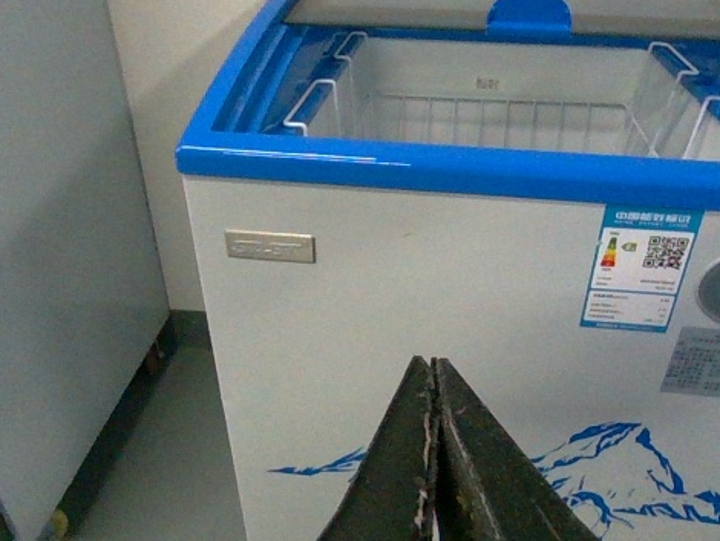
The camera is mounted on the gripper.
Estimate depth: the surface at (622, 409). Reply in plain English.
The camera sees the surface at (622, 409) at a depth of 49.2 cm.
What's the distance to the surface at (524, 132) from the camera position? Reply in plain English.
From the viewpoint of this photo, the surface at (524, 132) is 90.6 cm away.
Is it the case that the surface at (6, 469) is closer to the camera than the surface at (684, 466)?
no
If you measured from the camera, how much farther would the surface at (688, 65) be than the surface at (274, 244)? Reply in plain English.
The surface at (688, 65) is farther from the camera than the surface at (274, 244) by 23.3 cm.
